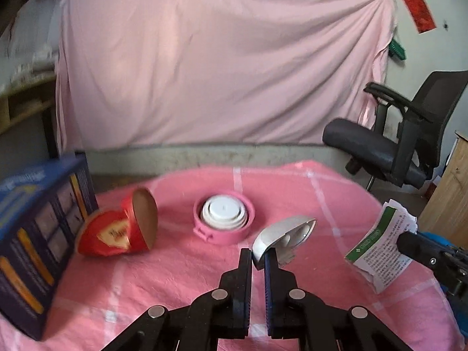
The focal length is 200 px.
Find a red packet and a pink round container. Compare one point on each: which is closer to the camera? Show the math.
Red packet: pixel (111, 232), depth ≈ 14.3 cm
Pink round container: pixel (216, 236), depth ≈ 17.5 cm
Compare the depths: 14.3 < 17.5
Closer: red packet
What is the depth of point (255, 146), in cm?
114.3
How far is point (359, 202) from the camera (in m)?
0.265
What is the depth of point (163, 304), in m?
0.121
